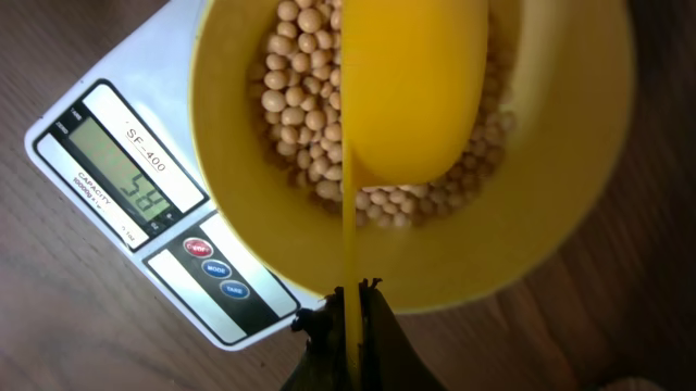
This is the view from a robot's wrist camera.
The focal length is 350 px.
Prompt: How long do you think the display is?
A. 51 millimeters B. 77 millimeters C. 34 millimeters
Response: A

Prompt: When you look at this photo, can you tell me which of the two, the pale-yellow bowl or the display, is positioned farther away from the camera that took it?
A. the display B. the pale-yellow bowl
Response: A

